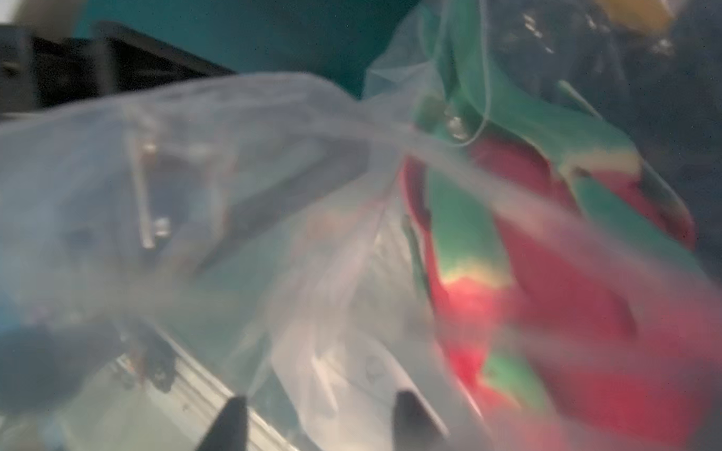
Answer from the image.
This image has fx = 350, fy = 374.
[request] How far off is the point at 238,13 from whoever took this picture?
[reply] 230 millimetres
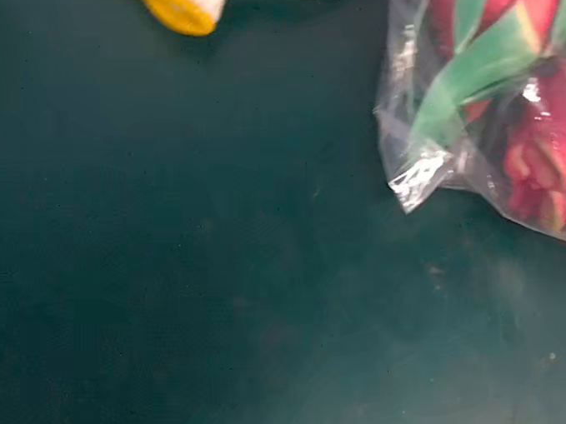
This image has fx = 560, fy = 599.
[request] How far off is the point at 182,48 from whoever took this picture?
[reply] 307 millimetres
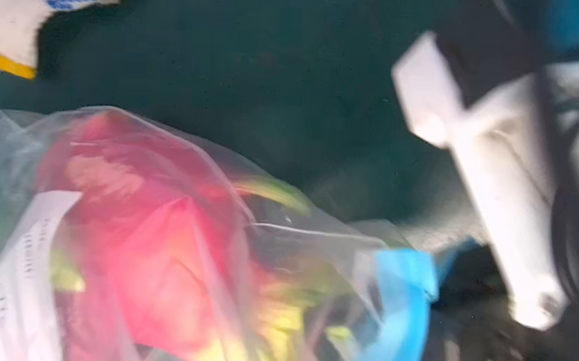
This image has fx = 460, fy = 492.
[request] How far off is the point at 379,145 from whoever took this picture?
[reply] 286 millimetres
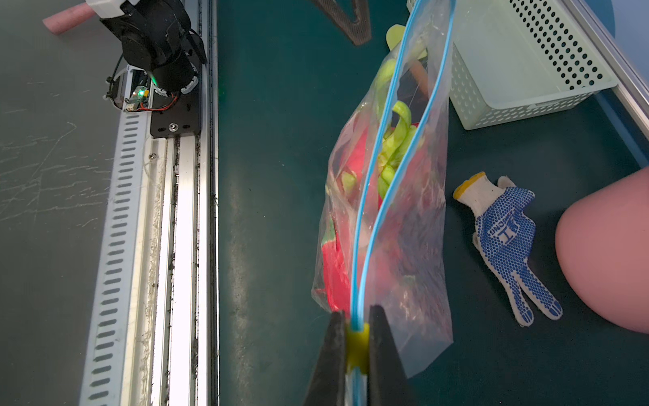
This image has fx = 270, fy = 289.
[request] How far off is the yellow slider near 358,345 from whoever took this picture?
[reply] 83 millimetres
